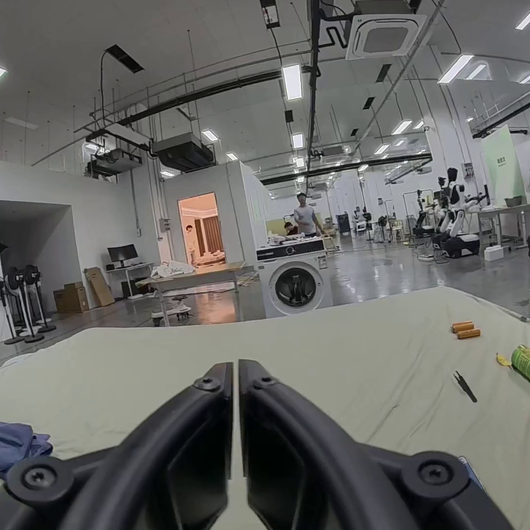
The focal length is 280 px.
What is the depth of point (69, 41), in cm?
378.6
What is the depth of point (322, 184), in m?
8.035
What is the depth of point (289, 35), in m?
5.038
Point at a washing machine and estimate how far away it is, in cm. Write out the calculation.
Position in the image: (294, 268)
Endpoints: (261, 281), (327, 272)
Size in the image = sqrt((327 - 261)**2 + (281 - 272)**2) = 67 px
Actual size ~ 56.7 cm
Distance from the camera = focal length * actual size / size in the image = 280 * 56.7 / 67 = 237.0 cm
